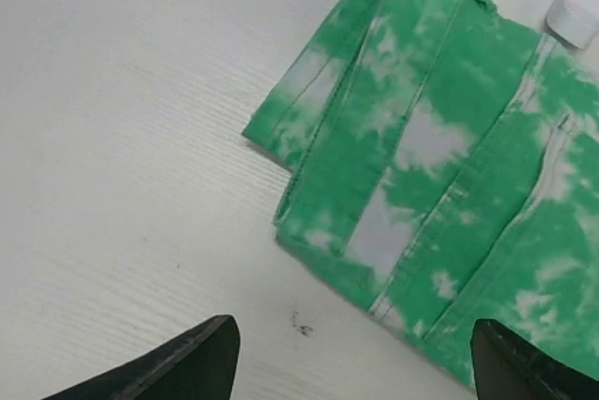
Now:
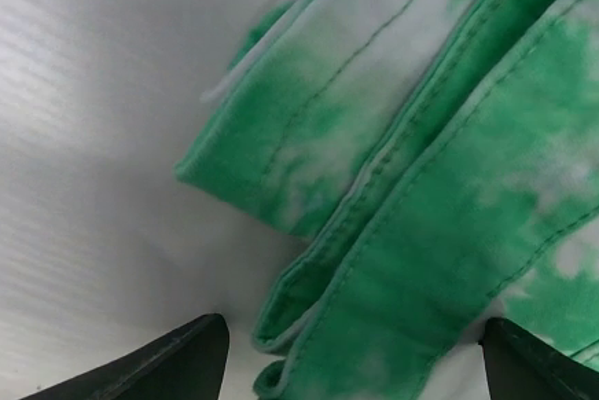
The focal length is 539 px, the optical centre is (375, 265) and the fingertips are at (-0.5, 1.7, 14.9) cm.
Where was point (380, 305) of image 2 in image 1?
[324, 187]
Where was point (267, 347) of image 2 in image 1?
[280, 222]
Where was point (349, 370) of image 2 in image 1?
[312, 218]
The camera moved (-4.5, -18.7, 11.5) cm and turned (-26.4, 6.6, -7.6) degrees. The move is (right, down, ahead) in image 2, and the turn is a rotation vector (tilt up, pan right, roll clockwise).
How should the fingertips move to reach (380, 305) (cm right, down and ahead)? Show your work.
Same point in image 1: (324, 187)
Lens distortion: small
Corrected for the turn = (324, 187) rotated by (26.4, -6.6, 7.6) degrees = (275, -125)
Shift in y = -125 - 305 = -430 px
Pixels from centre = -125 - 265 = -390 px
Depth = (focal length * move down - pixels from centre * move ahead) / shift = (539 * (-18.7) - (-390) * 11.5) / (-430) = (-10079.3 - (-4485)) / (-430) = -5594.3 / (-430) = 13.0 cm
Right of the camera = (x - centre x) * depth / focal length = (380 - 375) * 13.0 / 539 = 0.1 cm
Down from the camera = (y - centre y) * depth / focal length = (305 - 265) * 13.0 / 539 = 1.0 cm
Offset = (right, down, depth) - fingertips = (0.1, 1.0, 13.0) - (-0.5, 1.7, 14.9) = (0.6, -0.7, -1.9) cm
Would the fingertips close on that exact spot? no
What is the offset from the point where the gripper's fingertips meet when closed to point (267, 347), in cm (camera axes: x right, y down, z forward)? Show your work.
Same point in image 1: (280, 222)
Lens distortion: small
Corrected for the turn = (280, 222) rotated by (26.4, -6.6, 7.6) degrees = (218, -85)
Shift in y = -85 - 347 = -432 px
Pixels from centre = -85 - 265 = -350 px
Depth = (focal length * move down - pixels from centre * move ahead) / shift = (539 * (-18.7) - (-350) * 11.5) / (-432) = (-10079.3 - (-4025)) / (-432) = -6054.3 / (-432) = 14.0 cm
Right of the camera = (x - centre x) * depth / focal length = (267 - 375) * 14.0 / 539 = -2.8 cm
Down from the camera = (y - centre y) * depth / focal length = (347 - 265) * 14.0 / 539 = 2.1 cm
Offset = (right, down, depth) - fingertips = (-2.8, 2.1, 14.0) - (-0.5, 1.7, 14.9) = (-2.3, 0.4, -0.9) cm
Would the fingertips close on that exact spot? maybe
